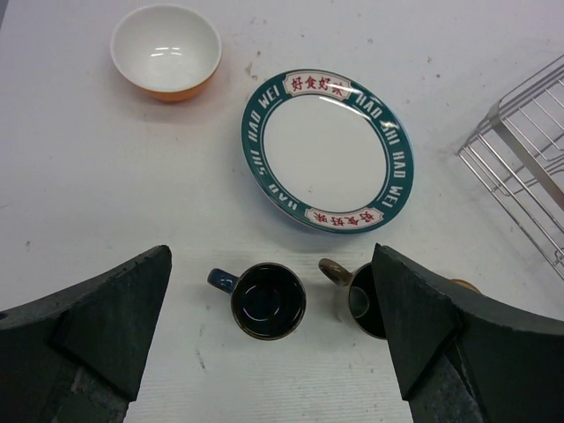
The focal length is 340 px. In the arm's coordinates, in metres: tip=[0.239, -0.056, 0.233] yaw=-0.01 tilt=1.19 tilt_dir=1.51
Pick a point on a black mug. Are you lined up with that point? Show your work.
Black mug: at (267, 294)
Going straight down, the gripper lands at: (248, 308)
Gap right in the picture ≈ 0.019 m
Gap up in the picture ≈ 0.013 m
Picture right, in the arm's axes = (cos(yaw), sin(yaw)) = (cos(-0.01), sin(-0.01)) = (1.000, -0.010)
Picture up, in the arm's axes = (-sin(yaw), cos(yaw)) = (0.010, 1.000)
Move = gap right · picture right + gap up · picture up = 0.019 · (1.000, -0.010) + 0.013 · (0.010, 1.000) = (0.019, 0.013) m
Target = tip + move = (0.239, -0.056) + (0.019, 0.013) = (0.258, -0.043) m
Distance to move = √(0.019² + 0.013²) = 0.023 m
Lined up (within 0.02 m)? 0.023 ≥ 0.02, so no
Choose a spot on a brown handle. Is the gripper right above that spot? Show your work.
Brown handle: at (331, 269)
Going straight down, the gripper lands at: (248, 308)
Gap right in the picture ≈ 0.071 m
Gap up in the picture ≈ 0.030 m
Picture right, in the arm's axes = (cos(yaw), sin(yaw)) = (cos(-0.01), sin(-0.01)) = (1.000, -0.010)
Picture up, in the arm's axes = (-sin(yaw), cos(yaw)) = (0.010, 1.000)
Move = gap right · picture right + gap up · picture up = 0.071 · (1.000, -0.010) + 0.030 · (0.010, 1.000) = (0.071, 0.029) m
Target = tip + move = (0.239, -0.056) + (0.071, 0.029) = (0.310, -0.027) m
Distance to move = √(0.071² + 0.029²) = 0.077 m
Lined up (within 0.02 m)? 0.077 ≥ 0.02, so no
